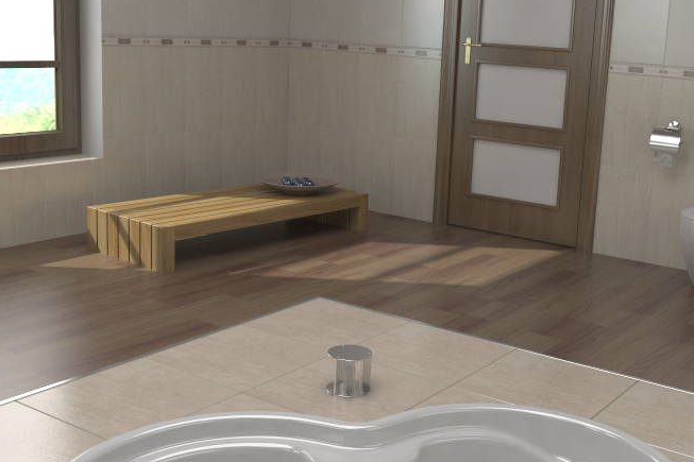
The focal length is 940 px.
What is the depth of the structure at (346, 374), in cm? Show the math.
Endpoints: (349, 344), (349, 397)
True span ≈ 17.7 cm
Apparent span = 397 - 344 = 53 px
Distance = focal length × true span / apparent span = 940 × 17.7 / 53 = 313.9 cm
